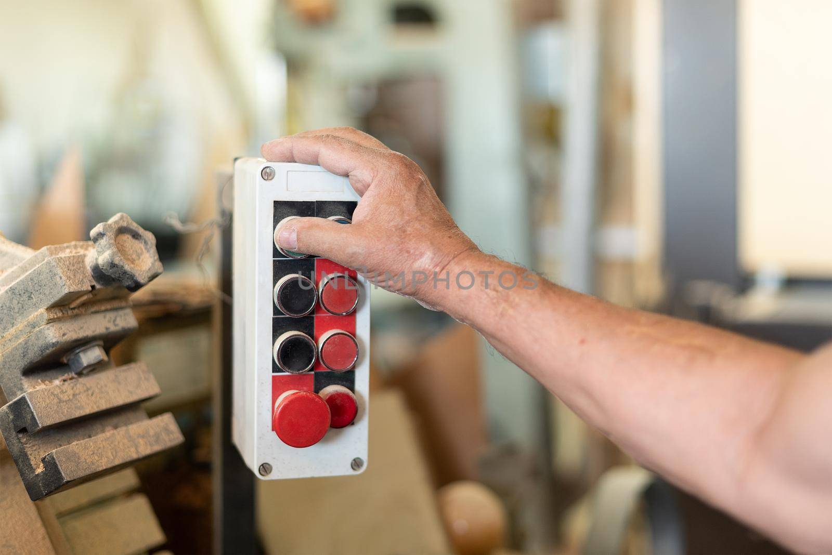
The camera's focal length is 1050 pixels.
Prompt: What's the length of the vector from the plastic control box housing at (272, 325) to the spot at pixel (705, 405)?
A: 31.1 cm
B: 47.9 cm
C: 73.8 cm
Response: A: 31.1 cm

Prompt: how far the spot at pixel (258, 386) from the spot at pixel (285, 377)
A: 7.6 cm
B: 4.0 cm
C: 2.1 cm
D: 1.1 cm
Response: C: 2.1 cm

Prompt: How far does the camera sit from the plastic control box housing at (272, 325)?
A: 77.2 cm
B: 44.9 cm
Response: A: 77.2 cm

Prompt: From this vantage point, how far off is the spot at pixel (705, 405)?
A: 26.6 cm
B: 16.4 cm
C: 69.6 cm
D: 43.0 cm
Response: C: 69.6 cm

